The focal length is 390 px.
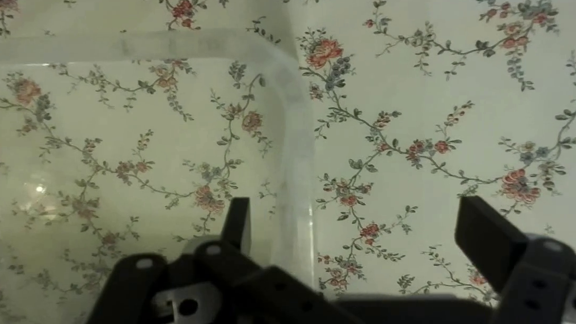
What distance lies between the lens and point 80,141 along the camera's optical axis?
48.7 centimetres

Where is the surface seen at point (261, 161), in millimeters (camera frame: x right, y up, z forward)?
(-32, 1, 466)

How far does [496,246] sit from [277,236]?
38.5 cm

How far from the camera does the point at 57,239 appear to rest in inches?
21.68

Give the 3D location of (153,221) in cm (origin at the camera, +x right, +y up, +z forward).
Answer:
(-18.1, -8.0, 51.9)

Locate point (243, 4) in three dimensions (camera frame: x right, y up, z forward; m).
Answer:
(-0.045, 0.160, 0.394)

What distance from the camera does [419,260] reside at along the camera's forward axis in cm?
48.0

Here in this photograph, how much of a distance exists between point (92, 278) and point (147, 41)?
362 millimetres

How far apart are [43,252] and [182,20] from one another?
405 mm

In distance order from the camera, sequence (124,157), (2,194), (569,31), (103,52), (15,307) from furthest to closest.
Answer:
(15,307) > (2,194) > (124,157) > (103,52) > (569,31)

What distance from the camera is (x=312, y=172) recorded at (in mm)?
459

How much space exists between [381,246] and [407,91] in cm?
19.4

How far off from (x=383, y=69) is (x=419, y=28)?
50 millimetres

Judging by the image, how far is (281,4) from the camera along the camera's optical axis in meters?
0.390

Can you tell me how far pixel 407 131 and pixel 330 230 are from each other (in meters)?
0.156

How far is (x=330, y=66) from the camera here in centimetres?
41.2

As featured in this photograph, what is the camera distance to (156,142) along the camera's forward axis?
1.559 ft

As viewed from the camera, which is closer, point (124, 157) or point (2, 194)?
point (124, 157)

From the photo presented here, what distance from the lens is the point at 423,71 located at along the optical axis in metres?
0.400

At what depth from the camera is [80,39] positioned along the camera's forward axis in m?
0.429

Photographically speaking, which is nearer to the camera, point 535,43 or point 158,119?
point 535,43

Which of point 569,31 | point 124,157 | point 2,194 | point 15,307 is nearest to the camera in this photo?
point 569,31
